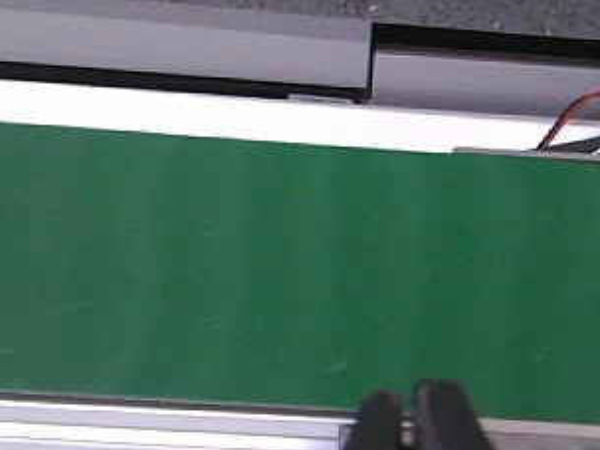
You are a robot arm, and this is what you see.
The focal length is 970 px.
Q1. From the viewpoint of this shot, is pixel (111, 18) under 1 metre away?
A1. Yes.

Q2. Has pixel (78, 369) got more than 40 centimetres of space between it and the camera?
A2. No.

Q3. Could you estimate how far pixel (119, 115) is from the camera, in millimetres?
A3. About 538 millimetres.

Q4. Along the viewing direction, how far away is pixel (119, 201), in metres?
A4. About 0.343 metres.

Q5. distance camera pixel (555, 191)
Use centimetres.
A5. About 35.0 centimetres.

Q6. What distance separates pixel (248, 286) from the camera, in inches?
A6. About 12.0 inches.

